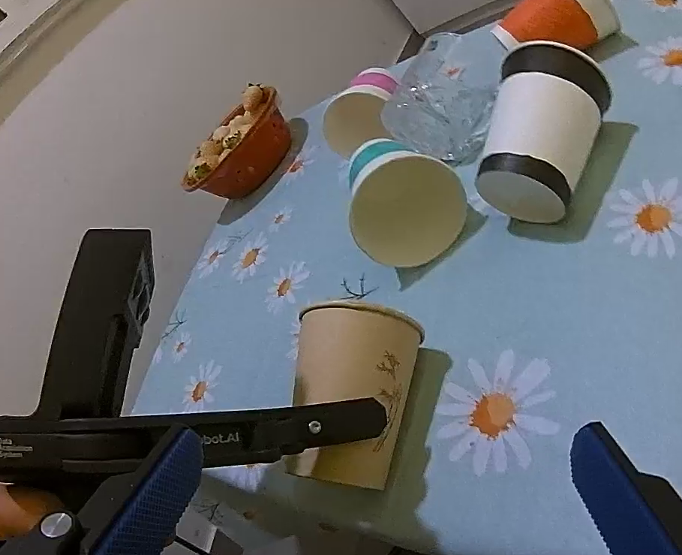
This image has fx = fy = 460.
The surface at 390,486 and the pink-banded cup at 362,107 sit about 30.6 cm from each other.
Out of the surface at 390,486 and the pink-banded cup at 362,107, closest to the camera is the surface at 390,486.
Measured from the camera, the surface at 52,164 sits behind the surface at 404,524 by 50.8 cm.
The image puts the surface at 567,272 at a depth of 22.4 cm.
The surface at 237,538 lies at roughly 55.6 cm from the camera.
